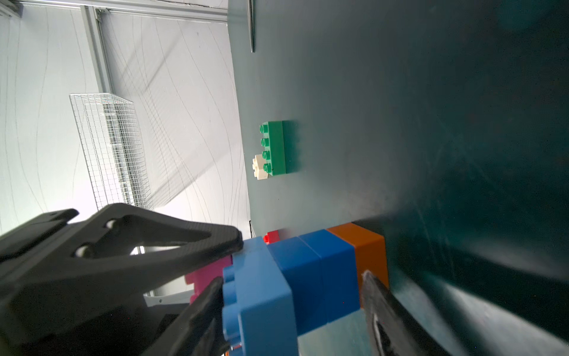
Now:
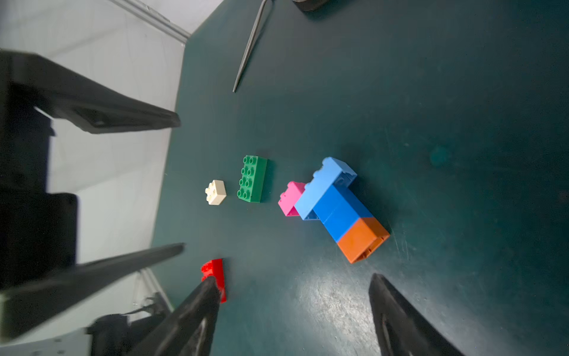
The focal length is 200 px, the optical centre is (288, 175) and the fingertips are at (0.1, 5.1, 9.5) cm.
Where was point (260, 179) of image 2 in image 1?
[279, 148]
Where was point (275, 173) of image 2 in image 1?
[297, 134]
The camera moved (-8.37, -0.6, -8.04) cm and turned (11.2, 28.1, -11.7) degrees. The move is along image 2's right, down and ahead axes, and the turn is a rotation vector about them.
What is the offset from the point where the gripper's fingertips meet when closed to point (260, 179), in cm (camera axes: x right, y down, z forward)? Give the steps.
Match in image 1: (279, 148)
Lens distortion: small
Without the rotation = (279, 148) rotated by (-11.2, -28.1, 11.7) degrees = (173, 174)
Parallax in x = 173 - 260 = -87 px
Pixels from centre = 173 - 288 = -115 px
Depth = (focal length * move right - pixels from centre * move ahead) / parallax = (200 * (-8.37) - (-115) * (-8.04)) / (-87) = (-1674 - 924.6) / (-87) = -2598.6 / (-87) = 29.9 cm
Right of the camera ~ -4.3 cm
Down from the camera ~ 0.7 cm
From the fingertips = (right, down, depth) - fingertips = (-4.3, 0.7, 29.9) - (0.1, 5.1, 9.5) = (-4.4, -4.4, 20.4) cm
Is that point where the fingertips would close? no
